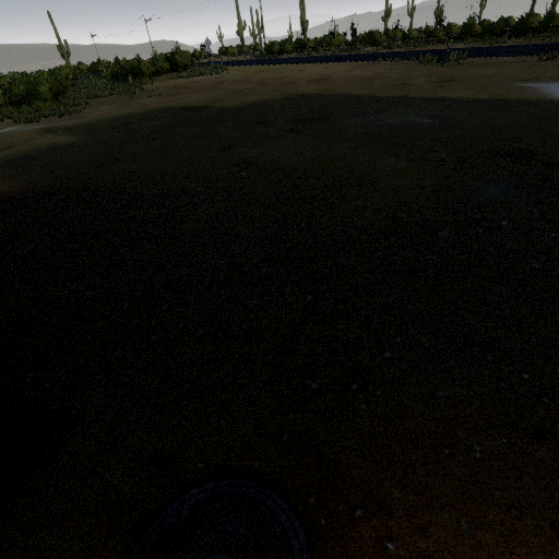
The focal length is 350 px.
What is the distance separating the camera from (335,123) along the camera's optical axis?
9.11 m

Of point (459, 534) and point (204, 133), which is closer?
point (459, 534)

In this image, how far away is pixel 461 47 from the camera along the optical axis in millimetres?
26265

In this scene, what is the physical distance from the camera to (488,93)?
10.2 meters

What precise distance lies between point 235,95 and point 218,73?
560 inches

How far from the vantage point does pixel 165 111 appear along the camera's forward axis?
48.5 ft

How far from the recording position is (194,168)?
7.09 m

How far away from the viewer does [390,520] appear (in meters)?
1.68

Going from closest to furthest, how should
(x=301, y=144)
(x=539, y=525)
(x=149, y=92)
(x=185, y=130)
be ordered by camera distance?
(x=539, y=525), (x=301, y=144), (x=185, y=130), (x=149, y=92)

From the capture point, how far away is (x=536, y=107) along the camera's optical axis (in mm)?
7983

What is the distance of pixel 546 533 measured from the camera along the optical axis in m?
1.54

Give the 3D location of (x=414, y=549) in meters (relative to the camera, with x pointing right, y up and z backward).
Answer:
(0.61, -1.21, -1.57)

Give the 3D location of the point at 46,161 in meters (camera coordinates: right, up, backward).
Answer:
(-5.76, 2.99, -9.07)

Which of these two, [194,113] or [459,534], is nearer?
[459,534]

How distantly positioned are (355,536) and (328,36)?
206ft

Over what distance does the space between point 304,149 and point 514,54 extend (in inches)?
696

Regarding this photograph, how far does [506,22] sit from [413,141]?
65097 millimetres

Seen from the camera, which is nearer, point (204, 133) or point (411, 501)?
point (411, 501)

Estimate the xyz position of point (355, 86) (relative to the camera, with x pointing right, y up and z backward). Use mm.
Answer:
(3276, 8286, -14481)

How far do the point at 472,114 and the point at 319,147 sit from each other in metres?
4.20

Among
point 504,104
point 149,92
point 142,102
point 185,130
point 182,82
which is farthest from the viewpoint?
point 182,82

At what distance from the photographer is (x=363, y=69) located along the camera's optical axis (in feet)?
63.6

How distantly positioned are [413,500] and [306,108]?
1191cm
